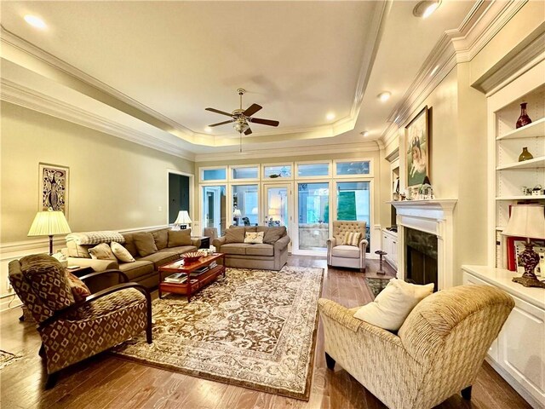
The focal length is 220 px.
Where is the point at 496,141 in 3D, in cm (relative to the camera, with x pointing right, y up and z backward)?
(209, 59, -204)

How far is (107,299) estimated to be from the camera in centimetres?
222

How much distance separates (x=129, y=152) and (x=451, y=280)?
5.93 meters

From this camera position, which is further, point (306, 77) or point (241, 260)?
point (241, 260)

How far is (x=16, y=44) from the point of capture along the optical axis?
2467 millimetres

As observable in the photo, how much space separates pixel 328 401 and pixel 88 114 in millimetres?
5254

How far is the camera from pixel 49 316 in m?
1.72

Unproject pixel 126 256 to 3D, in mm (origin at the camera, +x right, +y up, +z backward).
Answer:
(-2374, -851, -3559)

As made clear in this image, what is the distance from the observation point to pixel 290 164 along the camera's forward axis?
631cm

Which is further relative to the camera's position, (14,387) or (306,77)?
(306,77)

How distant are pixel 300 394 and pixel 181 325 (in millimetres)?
1570

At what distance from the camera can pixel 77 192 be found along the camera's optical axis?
3.82m

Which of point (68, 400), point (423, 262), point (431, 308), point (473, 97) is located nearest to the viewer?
point (431, 308)

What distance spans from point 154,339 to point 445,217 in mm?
3319

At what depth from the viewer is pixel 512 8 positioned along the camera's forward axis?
5.49 feet

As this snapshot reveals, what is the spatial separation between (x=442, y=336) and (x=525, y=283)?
44.4 inches

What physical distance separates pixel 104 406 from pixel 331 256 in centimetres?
418

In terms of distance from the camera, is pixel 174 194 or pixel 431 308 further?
pixel 174 194

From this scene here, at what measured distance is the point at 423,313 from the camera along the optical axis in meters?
1.21

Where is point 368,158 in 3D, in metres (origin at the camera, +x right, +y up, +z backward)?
(2.52, 1.22, -5.76)

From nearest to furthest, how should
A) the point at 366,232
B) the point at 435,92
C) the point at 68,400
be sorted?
1. the point at 68,400
2. the point at 435,92
3. the point at 366,232

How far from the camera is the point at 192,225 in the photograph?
281 inches

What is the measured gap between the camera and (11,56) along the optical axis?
8.16 feet
